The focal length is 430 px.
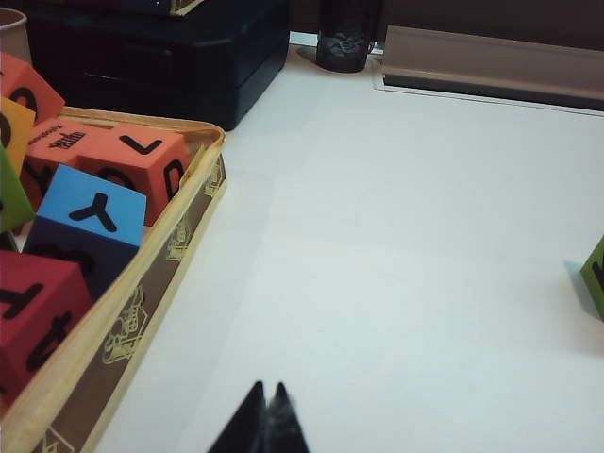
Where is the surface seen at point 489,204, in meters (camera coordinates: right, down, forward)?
(0.158, -0.021, 0.380)

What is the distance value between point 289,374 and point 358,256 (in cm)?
10.9

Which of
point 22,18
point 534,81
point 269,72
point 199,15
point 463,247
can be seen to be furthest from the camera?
point 534,81

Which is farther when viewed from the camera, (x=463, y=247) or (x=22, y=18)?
(x=22, y=18)

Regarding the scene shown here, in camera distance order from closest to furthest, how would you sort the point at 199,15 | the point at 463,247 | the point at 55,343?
1. the point at 55,343
2. the point at 463,247
3. the point at 199,15

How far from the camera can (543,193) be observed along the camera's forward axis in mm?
401

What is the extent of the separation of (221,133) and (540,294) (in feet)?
0.851

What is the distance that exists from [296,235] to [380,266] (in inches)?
2.62

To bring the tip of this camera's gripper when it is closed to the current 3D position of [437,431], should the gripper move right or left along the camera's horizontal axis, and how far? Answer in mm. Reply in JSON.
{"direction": "right", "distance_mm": 72}

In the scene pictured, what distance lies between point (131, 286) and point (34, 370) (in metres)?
0.052

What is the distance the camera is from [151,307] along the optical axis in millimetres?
243

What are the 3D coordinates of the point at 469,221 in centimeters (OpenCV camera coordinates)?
(13.2, -0.5, 35.6)

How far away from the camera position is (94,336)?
183mm

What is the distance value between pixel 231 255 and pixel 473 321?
0.165 meters

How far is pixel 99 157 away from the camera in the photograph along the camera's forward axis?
0.931 ft

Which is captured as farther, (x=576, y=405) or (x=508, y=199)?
(x=508, y=199)

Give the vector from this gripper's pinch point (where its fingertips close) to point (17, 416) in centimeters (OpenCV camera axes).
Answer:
(-9.3, 2.8, 5.5)

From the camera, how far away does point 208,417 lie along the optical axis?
208mm

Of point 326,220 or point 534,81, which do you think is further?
point 534,81

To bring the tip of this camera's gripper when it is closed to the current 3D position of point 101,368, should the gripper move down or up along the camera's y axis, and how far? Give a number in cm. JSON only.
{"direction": "down", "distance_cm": 2.6}

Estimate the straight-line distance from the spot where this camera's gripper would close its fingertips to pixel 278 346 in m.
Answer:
0.151

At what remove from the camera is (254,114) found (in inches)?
18.98

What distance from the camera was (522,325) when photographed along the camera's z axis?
0.894 feet

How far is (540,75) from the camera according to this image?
0.646 metres

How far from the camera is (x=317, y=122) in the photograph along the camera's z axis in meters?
0.481

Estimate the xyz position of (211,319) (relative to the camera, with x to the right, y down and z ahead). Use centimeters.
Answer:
(-5.8, 5.4, 25.4)

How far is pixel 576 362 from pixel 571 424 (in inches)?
1.72
